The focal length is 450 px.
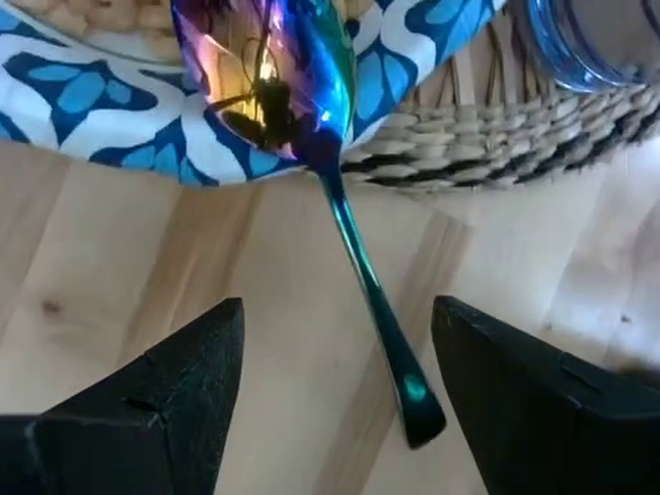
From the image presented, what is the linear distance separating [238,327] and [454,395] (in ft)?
0.159

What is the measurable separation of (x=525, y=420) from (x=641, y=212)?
0.492 feet

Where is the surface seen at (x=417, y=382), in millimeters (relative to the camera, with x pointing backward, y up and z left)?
(-165, -50, -32)

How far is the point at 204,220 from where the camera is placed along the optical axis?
0.445 ft

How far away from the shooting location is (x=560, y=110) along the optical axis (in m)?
0.159

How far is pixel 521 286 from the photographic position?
6.80 inches

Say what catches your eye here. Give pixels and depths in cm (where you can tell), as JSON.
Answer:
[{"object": "tabletop", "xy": [91, 261], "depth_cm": 12.8}, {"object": "blue-and-white bowl", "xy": [50, 102], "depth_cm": 9.7}, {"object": "spoon", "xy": [338, 211], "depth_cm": 14.5}, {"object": "glass", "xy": [612, 43]}, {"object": "straw mat", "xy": [530, 131], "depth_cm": 15.7}]

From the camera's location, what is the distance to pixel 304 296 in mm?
149

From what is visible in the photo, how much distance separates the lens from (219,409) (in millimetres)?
81

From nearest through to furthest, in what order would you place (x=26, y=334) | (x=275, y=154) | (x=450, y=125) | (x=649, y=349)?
(x=275, y=154)
(x=26, y=334)
(x=450, y=125)
(x=649, y=349)

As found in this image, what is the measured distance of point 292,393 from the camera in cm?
15.2

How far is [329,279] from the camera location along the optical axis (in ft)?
0.493

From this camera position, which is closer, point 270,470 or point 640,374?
point 270,470

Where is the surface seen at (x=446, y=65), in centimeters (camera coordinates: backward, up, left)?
(-14.8, 6.0, -3.8)

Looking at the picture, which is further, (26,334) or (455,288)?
(455,288)

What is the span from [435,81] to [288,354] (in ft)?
0.336

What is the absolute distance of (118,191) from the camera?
12.7 cm

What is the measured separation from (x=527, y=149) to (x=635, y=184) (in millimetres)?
58
